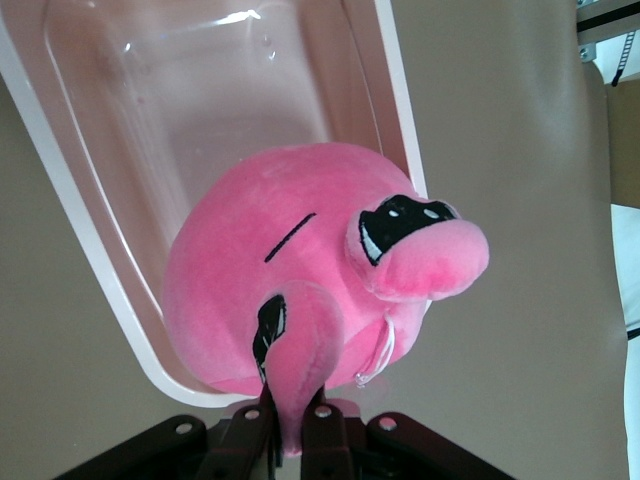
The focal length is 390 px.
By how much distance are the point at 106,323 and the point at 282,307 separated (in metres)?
0.311

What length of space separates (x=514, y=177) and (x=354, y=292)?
1.276ft

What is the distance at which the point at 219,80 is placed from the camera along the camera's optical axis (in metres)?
0.361

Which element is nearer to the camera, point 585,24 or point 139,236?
point 139,236

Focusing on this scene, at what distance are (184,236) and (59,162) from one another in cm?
8.9

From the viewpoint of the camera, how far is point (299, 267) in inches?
7.41

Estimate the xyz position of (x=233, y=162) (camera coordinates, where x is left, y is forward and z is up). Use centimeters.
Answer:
(8.8, 38.2, 7.8)

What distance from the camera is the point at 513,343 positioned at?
0.545m

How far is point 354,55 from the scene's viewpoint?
30.1 centimetres

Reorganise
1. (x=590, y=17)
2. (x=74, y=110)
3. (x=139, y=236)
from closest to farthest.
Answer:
(x=74, y=110), (x=139, y=236), (x=590, y=17)

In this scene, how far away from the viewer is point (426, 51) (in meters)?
0.409

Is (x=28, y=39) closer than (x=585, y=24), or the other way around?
(x=28, y=39)

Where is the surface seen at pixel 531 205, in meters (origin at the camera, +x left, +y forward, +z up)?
(-0.269, 0.495, 0.047)

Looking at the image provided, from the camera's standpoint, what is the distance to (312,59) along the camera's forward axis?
1.215 ft

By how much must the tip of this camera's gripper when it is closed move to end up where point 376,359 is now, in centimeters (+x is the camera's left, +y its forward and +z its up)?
(-3.6, 1.9, 0.4)

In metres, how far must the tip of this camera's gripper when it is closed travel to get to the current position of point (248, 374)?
0.037

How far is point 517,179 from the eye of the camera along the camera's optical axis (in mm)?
480

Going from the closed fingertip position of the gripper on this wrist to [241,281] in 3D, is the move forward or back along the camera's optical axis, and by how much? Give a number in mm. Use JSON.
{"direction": "forward", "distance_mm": 34}

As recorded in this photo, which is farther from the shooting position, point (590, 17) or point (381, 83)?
point (590, 17)

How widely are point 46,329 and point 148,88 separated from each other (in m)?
0.252

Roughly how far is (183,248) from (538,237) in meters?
0.471

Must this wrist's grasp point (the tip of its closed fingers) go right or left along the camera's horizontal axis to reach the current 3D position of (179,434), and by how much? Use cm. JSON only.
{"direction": "left", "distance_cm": 2.9}

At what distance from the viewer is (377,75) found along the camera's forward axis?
0.900 feet

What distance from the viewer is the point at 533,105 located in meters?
0.459

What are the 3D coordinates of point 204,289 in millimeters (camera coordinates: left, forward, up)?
(61, 201, -25)

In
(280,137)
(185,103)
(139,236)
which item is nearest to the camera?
(139,236)

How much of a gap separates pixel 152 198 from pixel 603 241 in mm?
587
